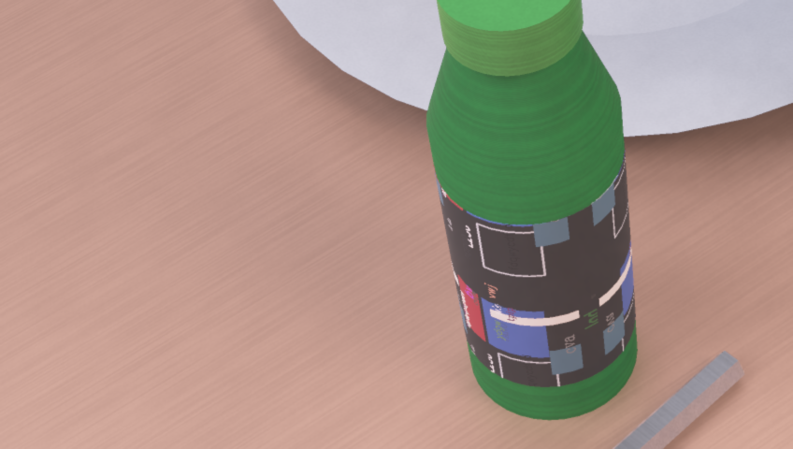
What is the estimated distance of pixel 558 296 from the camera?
0.423m

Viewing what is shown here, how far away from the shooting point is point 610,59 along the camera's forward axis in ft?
1.728

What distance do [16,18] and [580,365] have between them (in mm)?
242

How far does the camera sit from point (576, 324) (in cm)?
43.2

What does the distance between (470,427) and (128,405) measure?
0.092 meters

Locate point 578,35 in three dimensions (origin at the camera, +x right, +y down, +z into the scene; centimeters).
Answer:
(3.8, -3.9, 37.9)

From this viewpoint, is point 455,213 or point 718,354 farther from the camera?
point 718,354

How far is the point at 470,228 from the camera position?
411 millimetres

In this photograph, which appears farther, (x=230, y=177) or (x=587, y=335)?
(x=230, y=177)

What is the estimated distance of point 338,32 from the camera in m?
0.543

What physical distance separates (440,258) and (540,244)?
9.5 cm

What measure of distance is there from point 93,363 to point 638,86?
0.559 feet

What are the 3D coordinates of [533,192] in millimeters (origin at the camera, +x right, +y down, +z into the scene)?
(30, -7, 394)

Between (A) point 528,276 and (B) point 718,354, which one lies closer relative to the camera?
(A) point 528,276

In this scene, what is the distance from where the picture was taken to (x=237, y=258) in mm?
511

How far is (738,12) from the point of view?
53.7 cm

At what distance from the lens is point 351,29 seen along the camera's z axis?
54.4 centimetres
